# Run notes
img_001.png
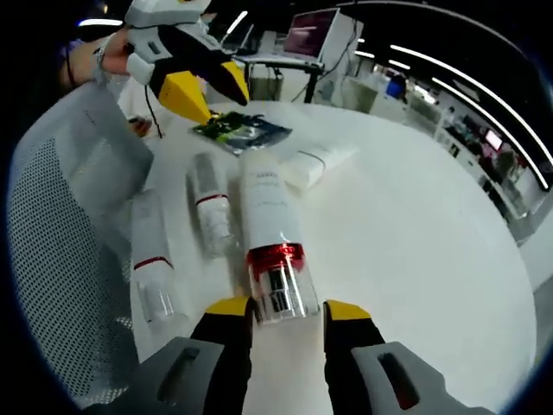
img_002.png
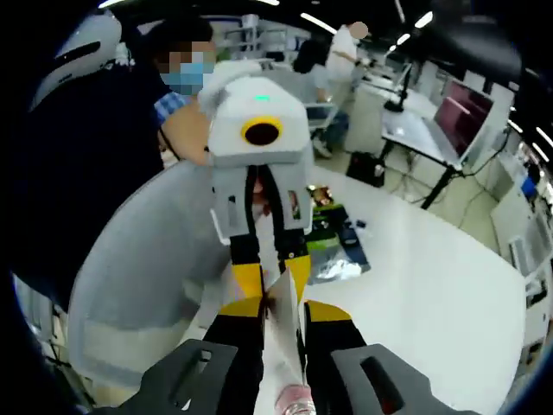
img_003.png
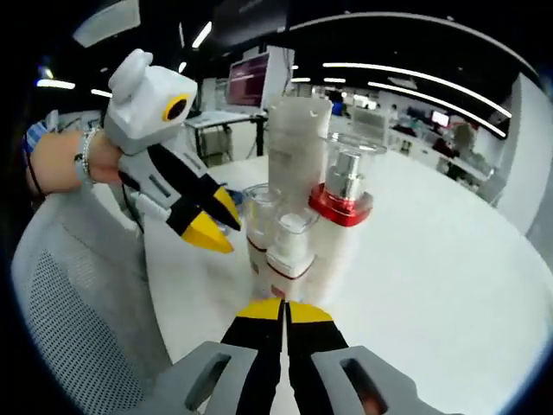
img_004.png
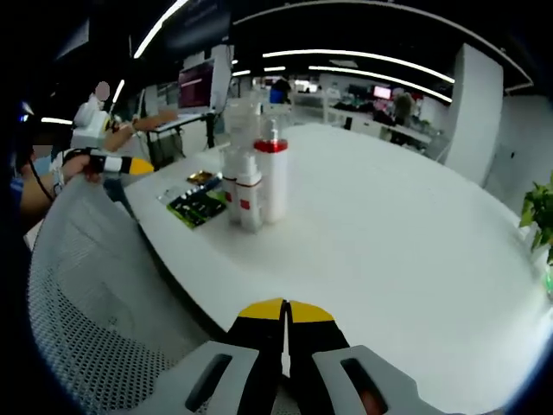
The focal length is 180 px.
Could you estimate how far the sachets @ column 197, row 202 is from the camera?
Estimated at 33 centimetres.

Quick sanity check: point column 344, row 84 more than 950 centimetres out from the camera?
no

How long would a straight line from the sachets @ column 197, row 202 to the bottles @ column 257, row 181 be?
Best guess: 17 centimetres.

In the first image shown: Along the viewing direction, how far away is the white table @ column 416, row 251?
That's 18 centimetres.

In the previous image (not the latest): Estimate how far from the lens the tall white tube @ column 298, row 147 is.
Roughly 12 centimetres from the viewpoint.

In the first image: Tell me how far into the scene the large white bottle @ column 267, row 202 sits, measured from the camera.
The camera is 13 centimetres from the large white bottle @ column 267, row 202.

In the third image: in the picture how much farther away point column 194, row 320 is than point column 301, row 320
I'd say 8 centimetres.

